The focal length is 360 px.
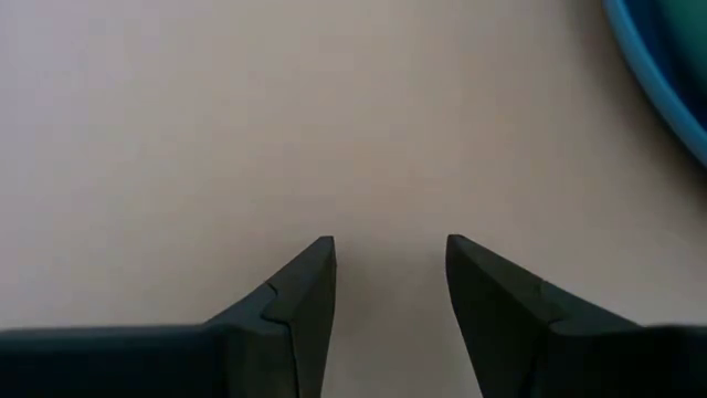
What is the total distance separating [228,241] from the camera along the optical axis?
0.381 feet

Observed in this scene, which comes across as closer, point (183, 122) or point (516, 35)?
point (183, 122)

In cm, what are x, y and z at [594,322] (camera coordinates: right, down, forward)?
(4.0, 2.0, 5.9)

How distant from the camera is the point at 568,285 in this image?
0.416 ft

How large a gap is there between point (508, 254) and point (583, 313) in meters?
0.07

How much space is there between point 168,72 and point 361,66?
2.76 inches

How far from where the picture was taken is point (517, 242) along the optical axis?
0.420ft

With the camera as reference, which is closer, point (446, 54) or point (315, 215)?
point (315, 215)

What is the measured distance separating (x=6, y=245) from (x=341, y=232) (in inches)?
4.05

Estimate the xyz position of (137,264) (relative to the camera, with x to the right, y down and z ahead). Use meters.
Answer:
(-0.068, 0.020, 0.111)

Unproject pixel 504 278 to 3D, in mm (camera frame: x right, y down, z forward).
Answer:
(32, 17, 76)

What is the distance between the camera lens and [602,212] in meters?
0.14

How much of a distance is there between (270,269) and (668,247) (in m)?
0.15

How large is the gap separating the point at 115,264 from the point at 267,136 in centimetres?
6.3

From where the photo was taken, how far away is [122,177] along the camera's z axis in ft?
0.38

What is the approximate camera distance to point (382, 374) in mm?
113

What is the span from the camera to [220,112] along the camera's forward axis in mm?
126

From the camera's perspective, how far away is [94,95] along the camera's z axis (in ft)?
0.40

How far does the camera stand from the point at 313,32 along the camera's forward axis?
0.450 ft

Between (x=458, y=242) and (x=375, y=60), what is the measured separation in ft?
0.26
